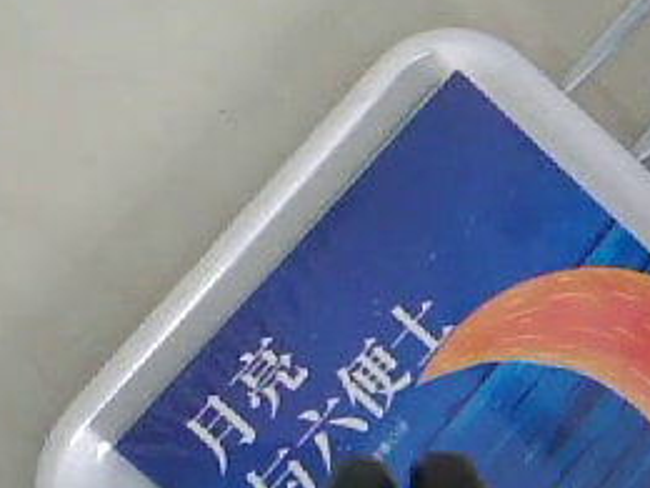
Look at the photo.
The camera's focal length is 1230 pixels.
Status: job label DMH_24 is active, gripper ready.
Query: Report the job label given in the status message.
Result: DMH_24
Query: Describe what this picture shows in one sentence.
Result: A blue book with white Chinese characters and an orange crescent on its cover lies in a pale, rounded tray on a light surface, with two dark gripper tips at the bottom edge.
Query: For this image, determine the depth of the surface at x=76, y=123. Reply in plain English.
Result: Depth: 0.361 meters.
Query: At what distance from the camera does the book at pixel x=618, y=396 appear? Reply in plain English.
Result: I'd say 0.365 meters.
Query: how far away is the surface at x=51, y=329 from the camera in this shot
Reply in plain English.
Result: I'd say 0.355 meters.
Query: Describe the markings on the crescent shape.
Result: Thin, light yellowish streaks
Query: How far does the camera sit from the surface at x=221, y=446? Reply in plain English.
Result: Somewhere near 0.350 meters.
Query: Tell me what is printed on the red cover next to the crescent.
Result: The cover is blue, not red, and it has white Chinese characters next to the crescent.
